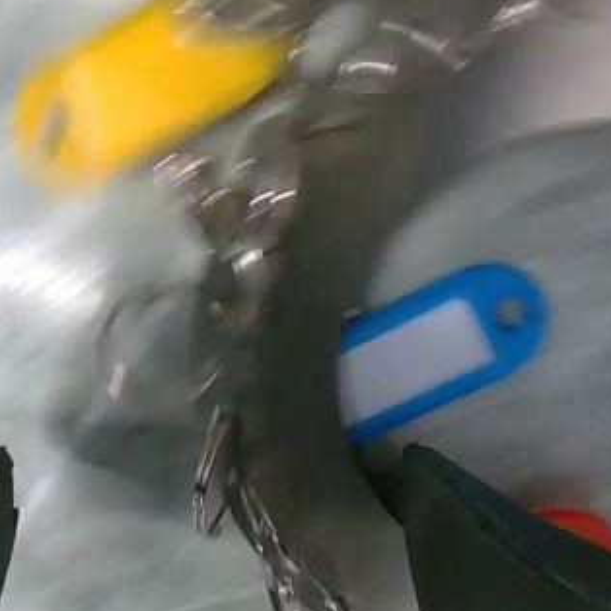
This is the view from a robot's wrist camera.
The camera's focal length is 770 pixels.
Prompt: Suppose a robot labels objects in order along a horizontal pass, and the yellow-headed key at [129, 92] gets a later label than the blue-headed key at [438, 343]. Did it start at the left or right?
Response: Right.

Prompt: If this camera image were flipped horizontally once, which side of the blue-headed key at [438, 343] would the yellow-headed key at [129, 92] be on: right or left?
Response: Right.

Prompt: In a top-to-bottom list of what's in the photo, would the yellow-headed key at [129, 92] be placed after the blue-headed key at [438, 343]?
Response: No.

